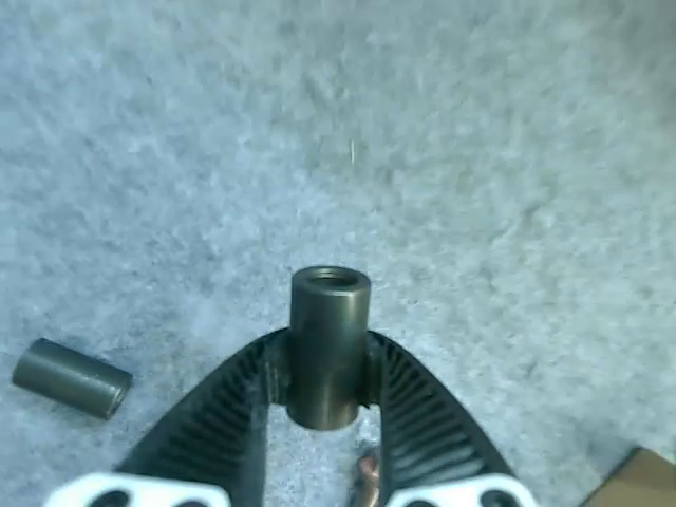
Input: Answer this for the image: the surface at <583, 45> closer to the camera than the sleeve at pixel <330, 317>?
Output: nope
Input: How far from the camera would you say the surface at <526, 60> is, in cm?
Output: approx. 19.4 centimetres
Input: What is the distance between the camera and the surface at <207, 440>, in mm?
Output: approx. 82 millimetres
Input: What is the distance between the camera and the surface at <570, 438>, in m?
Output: approx. 0.209 metres
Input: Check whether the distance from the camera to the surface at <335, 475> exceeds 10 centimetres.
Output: yep
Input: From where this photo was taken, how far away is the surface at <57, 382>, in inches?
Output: approx. 6.4 inches
